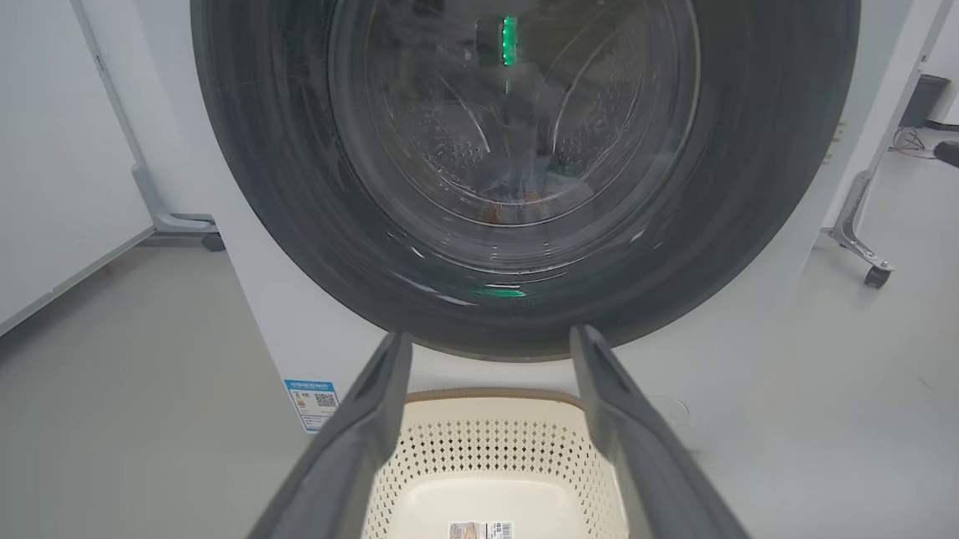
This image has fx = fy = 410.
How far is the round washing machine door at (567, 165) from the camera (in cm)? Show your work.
Physical span ≈ 43.9 cm
Edges: (229, 165), (817, 165)
Apparent span = 817 − 229 = 588 px
Depth = focal length × physical span / apparent span = 410 × 43.9 / 588 = 30.6 cm
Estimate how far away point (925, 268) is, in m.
1.112
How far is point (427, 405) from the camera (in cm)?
49.1
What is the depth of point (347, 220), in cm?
36.8
